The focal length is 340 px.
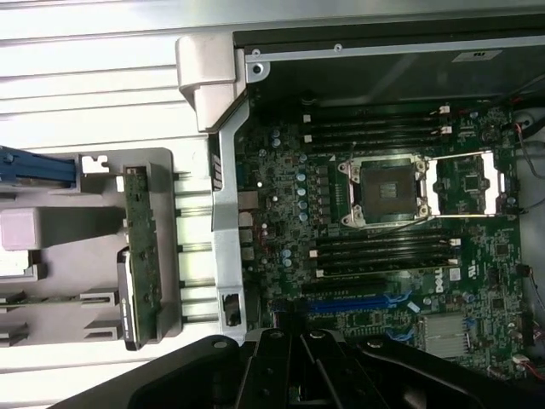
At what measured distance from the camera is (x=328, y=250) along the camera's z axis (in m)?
0.353

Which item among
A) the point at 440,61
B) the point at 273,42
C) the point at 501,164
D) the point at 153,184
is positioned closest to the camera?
the point at 273,42

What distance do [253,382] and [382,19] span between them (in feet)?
1.332

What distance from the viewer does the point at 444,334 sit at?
35.6 centimetres

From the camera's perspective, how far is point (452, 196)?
36.0 centimetres

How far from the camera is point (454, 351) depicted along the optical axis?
35.8 cm

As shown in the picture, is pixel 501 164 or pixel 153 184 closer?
pixel 153 184

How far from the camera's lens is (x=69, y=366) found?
0.375 meters

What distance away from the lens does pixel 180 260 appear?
374mm

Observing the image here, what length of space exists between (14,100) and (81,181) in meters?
0.144

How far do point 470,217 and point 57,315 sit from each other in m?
0.466

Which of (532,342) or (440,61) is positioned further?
(532,342)

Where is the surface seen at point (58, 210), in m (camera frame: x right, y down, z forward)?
(-0.160, 0.002, 0.250)

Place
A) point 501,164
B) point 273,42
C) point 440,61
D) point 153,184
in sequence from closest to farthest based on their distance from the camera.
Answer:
point 273,42 → point 440,61 → point 153,184 → point 501,164

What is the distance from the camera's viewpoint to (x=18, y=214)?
0.735 ft

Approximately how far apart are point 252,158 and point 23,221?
0.676 feet

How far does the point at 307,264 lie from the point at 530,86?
26.8cm

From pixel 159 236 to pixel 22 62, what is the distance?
246 millimetres

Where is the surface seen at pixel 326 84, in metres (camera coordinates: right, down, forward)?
(0.047, -0.106, 0.287)

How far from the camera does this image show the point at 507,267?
36.3cm

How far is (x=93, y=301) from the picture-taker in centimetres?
34.4

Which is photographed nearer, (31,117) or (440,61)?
(440,61)

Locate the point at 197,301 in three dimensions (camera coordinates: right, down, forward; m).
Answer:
(-0.083, 0.104, 0.375)
